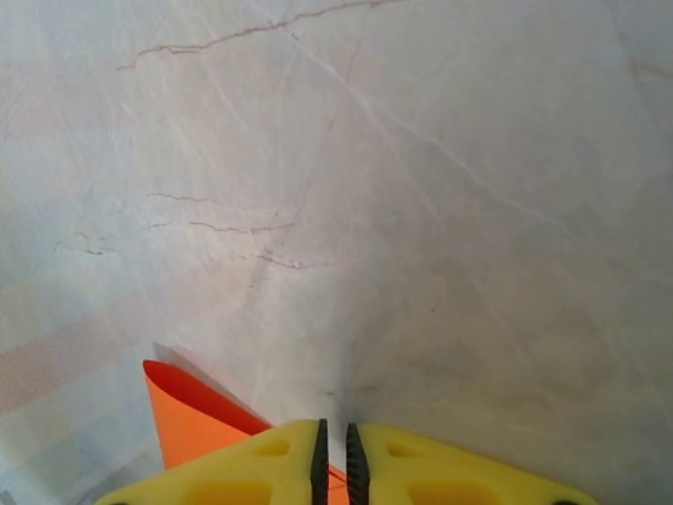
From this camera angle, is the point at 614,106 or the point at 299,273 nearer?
the point at 614,106

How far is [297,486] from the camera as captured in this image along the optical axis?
2.62 inches

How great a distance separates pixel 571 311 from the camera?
61 millimetres

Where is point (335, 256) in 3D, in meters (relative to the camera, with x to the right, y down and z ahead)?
(0.000, 0.001, 0.083)

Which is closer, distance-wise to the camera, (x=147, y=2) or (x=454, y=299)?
(x=454, y=299)

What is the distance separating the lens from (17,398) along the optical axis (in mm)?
252

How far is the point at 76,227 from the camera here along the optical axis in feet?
0.466

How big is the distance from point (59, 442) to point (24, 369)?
34 mm

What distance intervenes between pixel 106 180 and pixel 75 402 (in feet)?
0.357

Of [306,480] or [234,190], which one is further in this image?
[234,190]

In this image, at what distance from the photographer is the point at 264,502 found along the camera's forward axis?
0.220 feet

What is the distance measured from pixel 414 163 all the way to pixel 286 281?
34 millimetres

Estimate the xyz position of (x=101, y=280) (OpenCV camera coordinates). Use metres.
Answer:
(-0.062, 0.007, 0.143)

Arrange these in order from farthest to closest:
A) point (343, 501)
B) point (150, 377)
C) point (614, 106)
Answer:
point (150, 377), point (343, 501), point (614, 106)

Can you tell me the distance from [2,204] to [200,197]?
113 mm

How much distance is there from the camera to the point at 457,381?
0.247 feet

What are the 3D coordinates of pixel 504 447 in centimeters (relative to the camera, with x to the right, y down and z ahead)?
(2.3, 2.7, 7.4)

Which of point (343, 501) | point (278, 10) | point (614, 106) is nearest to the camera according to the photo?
point (614, 106)

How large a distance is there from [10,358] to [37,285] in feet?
0.265

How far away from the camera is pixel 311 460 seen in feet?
0.246

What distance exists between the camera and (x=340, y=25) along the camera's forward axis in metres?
0.068

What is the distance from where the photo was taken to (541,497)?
6.4 cm

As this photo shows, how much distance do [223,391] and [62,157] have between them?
0.071 m
